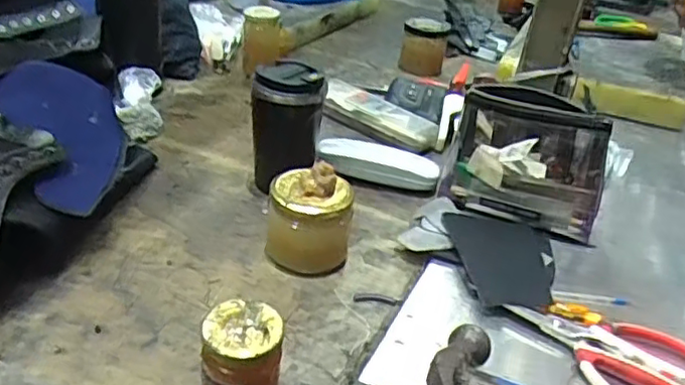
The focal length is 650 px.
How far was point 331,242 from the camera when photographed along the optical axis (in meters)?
0.646

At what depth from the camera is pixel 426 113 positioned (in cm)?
97.8

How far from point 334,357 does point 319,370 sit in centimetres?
2.1

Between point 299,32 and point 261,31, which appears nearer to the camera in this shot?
point 261,31

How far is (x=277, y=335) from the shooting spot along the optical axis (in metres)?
0.471

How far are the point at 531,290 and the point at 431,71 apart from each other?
649mm

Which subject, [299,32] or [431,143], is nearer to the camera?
[431,143]

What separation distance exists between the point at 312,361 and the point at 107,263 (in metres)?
0.230

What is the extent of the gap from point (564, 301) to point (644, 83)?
0.641 m

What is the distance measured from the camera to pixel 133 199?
0.721 m

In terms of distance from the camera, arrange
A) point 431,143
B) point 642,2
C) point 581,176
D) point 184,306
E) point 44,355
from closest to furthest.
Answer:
1. point 44,355
2. point 184,306
3. point 581,176
4. point 431,143
5. point 642,2

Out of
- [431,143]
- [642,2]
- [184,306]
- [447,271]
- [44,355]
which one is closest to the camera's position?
[44,355]

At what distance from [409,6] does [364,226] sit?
3.194 feet

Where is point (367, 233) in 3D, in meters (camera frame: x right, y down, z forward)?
(0.028, 0.046, 0.731)

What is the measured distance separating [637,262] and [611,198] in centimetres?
14.6

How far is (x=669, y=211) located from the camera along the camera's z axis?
0.826m

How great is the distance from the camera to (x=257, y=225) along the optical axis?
70.5 cm

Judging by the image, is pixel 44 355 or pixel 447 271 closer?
pixel 44 355

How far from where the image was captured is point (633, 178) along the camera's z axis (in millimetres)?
891

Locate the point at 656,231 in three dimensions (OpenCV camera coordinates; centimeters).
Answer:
(37.9, 4.7, 78.2)

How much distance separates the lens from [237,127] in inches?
35.62

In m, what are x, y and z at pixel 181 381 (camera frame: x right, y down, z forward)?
(-0.128, 0.151, 0.517)

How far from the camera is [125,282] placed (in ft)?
2.000
